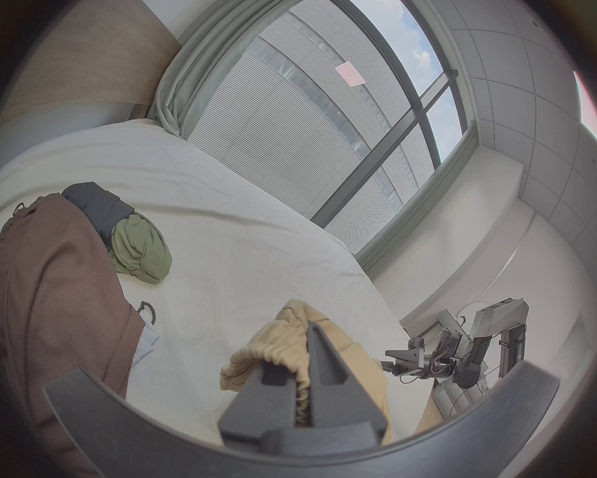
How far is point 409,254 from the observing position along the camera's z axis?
1797 mm

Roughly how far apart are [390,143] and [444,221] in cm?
124.8

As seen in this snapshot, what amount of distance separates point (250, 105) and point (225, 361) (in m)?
1.27

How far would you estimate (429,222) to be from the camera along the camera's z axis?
1724mm

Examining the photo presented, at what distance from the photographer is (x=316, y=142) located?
3.798ft

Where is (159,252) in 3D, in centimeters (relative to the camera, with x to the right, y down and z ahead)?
(-23.3, 2.3, 22.0)

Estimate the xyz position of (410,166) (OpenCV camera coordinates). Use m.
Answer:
(1.235, -0.793, 1.452)

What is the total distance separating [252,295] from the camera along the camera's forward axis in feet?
1.14

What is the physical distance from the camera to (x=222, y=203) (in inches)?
21.72

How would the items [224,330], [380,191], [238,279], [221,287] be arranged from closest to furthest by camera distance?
[224,330], [221,287], [238,279], [380,191]

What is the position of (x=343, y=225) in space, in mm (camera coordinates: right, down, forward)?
(468, -142, 1629)

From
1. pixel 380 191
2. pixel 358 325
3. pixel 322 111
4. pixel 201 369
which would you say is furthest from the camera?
pixel 380 191

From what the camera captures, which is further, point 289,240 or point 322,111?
point 322,111

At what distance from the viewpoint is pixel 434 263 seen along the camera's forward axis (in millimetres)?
1540

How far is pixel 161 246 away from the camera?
0.23 meters

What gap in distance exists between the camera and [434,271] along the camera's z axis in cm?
151.5

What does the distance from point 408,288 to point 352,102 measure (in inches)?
79.67

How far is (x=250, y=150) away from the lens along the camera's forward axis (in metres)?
1.05

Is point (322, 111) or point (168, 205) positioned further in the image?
point (322, 111)

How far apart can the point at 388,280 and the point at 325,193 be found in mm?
1388

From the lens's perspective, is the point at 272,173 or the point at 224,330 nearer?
the point at 224,330

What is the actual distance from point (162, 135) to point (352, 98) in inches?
52.64

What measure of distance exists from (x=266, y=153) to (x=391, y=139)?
45.57 inches
